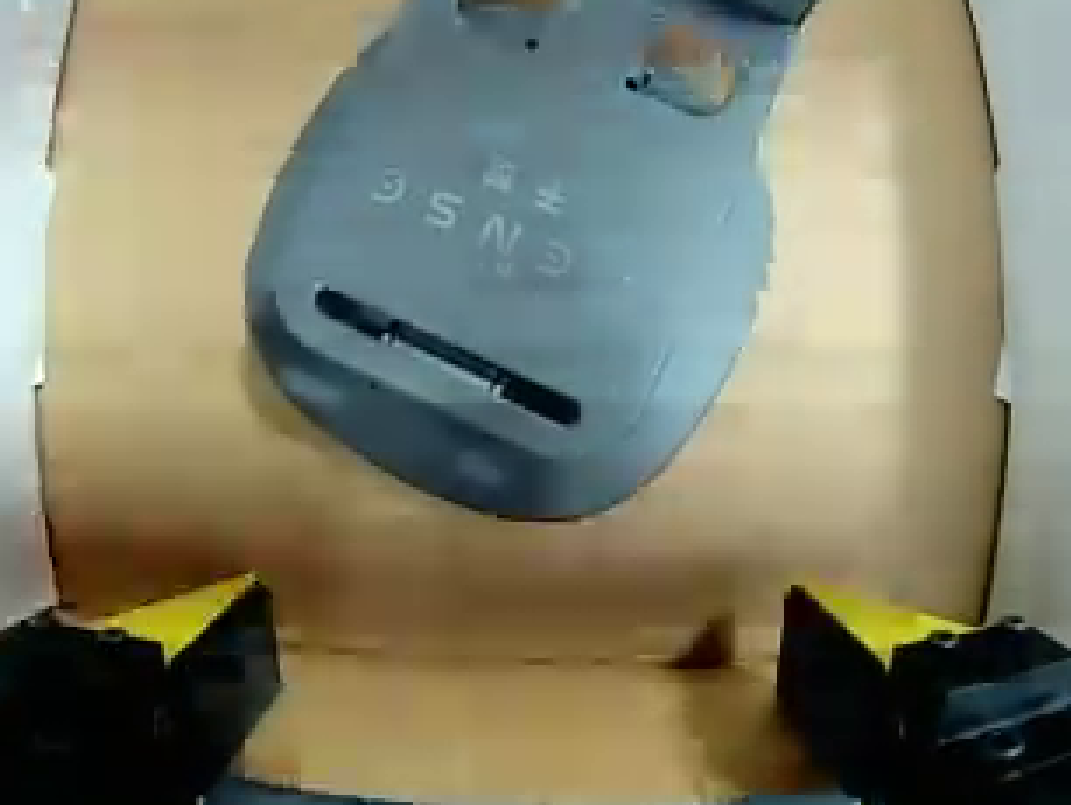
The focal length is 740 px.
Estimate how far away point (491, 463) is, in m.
0.102
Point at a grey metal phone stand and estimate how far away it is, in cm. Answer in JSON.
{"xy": [509, 243], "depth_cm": 10.3}
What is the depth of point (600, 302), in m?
0.102
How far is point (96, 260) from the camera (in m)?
0.122
